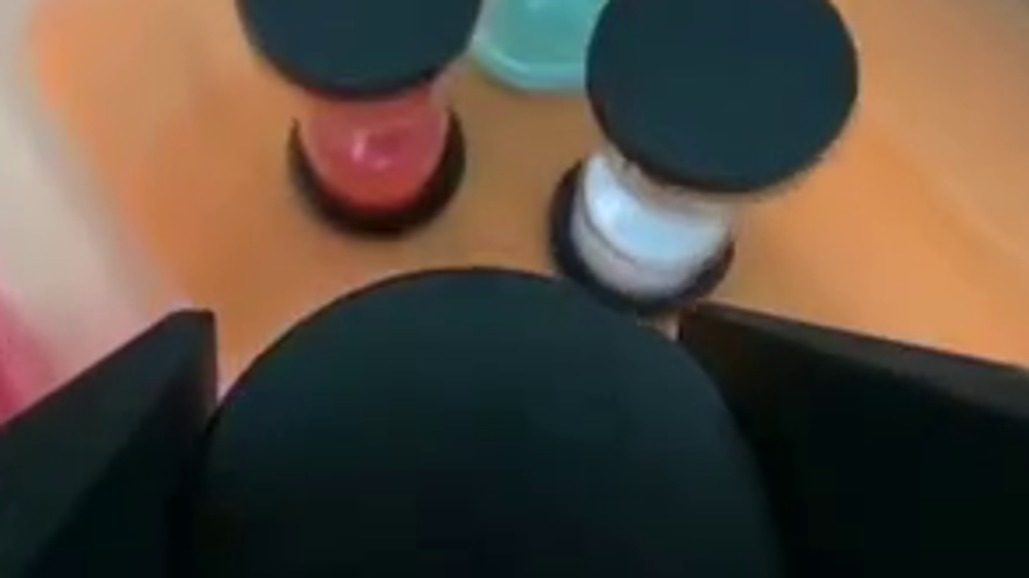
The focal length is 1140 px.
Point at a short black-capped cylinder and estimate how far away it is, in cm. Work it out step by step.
Position in the image: (488, 506)
Edge pixels: (194, 535), (775, 535)
Span in pixels = 775 - 194 = 581 px
Real span: about 4.1 cm
Depth = focal length * real span / span in pixels = 1140 * 4.1 / 581 = 8.0 cm
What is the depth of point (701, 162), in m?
0.20
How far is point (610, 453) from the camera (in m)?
0.08
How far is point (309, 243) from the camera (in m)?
0.30
